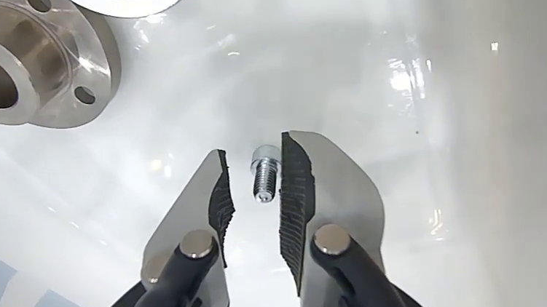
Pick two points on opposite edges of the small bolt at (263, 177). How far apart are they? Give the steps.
Real size ≈ 2.3 cm
Endpoints: (260, 201), (268, 144)
Size in the image = √((268 - 260)² + (201 - 144)²) = 58 px
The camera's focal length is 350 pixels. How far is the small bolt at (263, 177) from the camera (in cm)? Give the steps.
Depth = focal length · real size / size in the image = 350 · 2.3 / 58 = 13.9 cm
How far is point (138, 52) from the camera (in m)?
0.114
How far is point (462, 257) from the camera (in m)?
0.170
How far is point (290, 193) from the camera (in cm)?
11.1
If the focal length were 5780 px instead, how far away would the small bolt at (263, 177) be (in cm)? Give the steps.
Depth = focal length · real size / size in the image = 5780 · 2.3 / 58 = 229.2 cm
